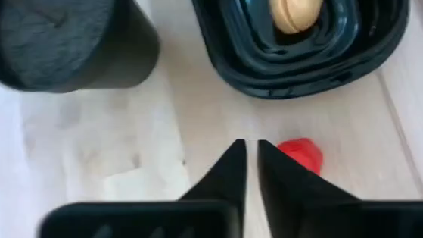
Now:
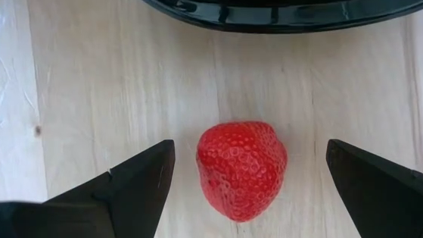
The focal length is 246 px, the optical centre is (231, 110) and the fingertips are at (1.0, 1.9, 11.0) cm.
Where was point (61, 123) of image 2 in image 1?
[196, 157]
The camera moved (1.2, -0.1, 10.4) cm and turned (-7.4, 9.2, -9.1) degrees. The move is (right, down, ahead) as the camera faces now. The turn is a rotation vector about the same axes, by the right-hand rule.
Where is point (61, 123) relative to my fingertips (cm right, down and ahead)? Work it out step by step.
Match in image 1: (196, 157)
Lens distortion: small
Corrected for the turn = (196, 157) rotated by (7.4, -9.2, 9.1) degrees = (151, 117)
Shift in x = 151 - 61 = 90 px
Pixels from centre = 151 - 231 = -80 px
Depth = (focal length × move right - pixels from centre × move ahead) / shift = (246 × 1.2 - (-80) × 10.4) / 90 = (295.2 - (-832)) / 90 = 1127.2 / 90 = 12.5 cm
Right of the camera = (x - centre x) × depth / focal length = (61 - 231) × 12.5 / 246 = -8.6 cm
Down from the camera = (y - centre y) × depth / focal length = (123 - 110) × 12.5 / 246 = 0.7 cm
Offset = (right, down, depth) - fingertips = (-8.6, 0.7, 12.5) - (1.0, 1.9, 11.0) = (-9.6, -1.2, 1.5) cm
Would closing now pinch that exact spot? no
